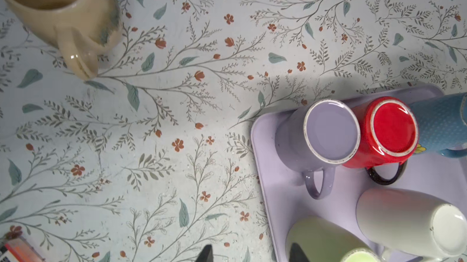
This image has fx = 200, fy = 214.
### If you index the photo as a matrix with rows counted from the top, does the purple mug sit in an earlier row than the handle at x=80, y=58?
no

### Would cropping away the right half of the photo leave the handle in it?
yes

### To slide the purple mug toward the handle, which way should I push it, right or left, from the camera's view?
left

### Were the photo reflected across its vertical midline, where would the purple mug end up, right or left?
left

